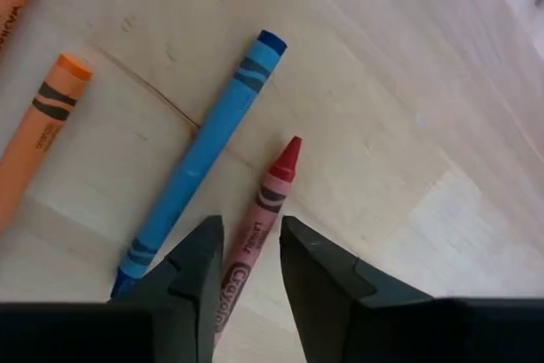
Query: In end-effector terms, how much left/right and up/down until the tool tip points at the orange crayon at (61,90) in cm?
Result: left by 5.0, up by 4.8
Query: On the wrist camera, does the arm need to shift up or down to be pointed dead at the blue crayon at (259,64)?
Result: up
Query: What is the depth value of the red crayon at (259,221) in cm? Digits only.
Result: 10.4
Query: I'd like the distance from the camera to the orange crayon at (61,90). Use cm. Digits only.
Result: 7.8
Query: Tell me the distance from the viewpoint to the blue crayon at (259,64). Use cm. Digits only.
Result: 8.6
